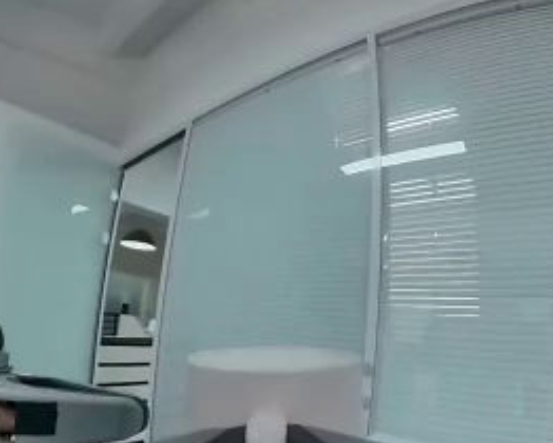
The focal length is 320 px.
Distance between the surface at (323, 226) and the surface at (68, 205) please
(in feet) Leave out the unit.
7.5
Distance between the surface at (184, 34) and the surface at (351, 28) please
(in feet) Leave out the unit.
6.1
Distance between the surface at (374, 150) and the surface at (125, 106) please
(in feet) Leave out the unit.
9.0
